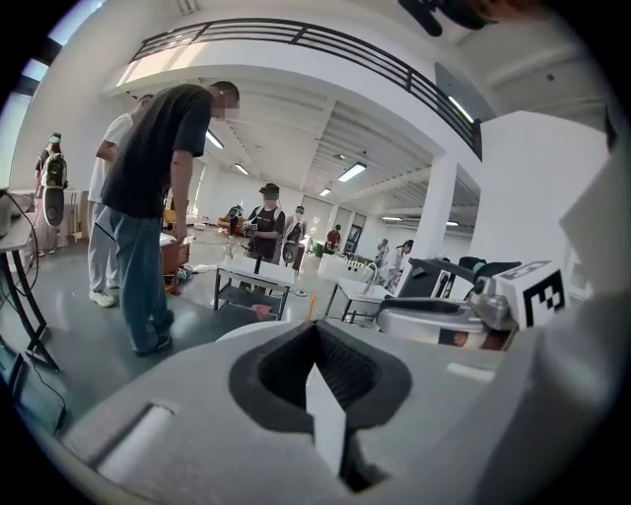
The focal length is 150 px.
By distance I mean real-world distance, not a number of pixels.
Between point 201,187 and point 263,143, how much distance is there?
2.941m

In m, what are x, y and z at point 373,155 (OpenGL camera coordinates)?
(1.061, 1.729, -2.329)

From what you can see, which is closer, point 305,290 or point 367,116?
point 367,116

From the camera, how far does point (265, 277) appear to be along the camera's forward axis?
125.7 cm

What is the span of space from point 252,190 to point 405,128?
4.528 m

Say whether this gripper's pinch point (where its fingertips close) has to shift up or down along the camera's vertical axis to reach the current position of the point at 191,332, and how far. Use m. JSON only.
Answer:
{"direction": "down", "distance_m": 0.621}

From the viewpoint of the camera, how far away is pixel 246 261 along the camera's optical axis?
56.85 inches

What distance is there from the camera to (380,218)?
462.5cm

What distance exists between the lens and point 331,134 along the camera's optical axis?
2.098m

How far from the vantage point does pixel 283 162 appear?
3.818m

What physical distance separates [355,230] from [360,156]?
2447 millimetres

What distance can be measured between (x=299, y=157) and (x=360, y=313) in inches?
140.17

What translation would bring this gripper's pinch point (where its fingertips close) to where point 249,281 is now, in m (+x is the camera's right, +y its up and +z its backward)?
(-0.578, -0.221, -1.126)

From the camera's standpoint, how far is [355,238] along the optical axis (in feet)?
15.321

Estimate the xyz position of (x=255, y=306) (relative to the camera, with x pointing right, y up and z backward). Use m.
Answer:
(-0.573, -0.544, -1.346)

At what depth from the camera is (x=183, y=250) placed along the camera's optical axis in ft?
5.025

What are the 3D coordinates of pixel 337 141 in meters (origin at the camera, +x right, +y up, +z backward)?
(0.403, 1.912, -2.251)

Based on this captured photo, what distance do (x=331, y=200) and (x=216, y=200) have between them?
385.9 centimetres

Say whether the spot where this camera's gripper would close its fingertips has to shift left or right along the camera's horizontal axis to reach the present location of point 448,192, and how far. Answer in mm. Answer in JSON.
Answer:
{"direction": "right", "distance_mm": 1518}

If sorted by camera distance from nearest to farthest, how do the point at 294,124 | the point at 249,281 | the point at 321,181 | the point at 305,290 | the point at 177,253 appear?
the point at 249,281 → the point at 177,253 → the point at 294,124 → the point at 305,290 → the point at 321,181

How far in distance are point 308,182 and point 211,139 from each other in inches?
112.99

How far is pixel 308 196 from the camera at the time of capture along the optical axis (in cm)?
453.3

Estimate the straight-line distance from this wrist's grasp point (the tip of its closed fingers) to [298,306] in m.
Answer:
2.369

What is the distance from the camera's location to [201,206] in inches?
168.67

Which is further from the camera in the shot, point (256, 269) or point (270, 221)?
point (270, 221)

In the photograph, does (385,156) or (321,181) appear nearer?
(385,156)

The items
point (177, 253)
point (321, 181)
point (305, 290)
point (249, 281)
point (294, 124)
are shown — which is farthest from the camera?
point (321, 181)
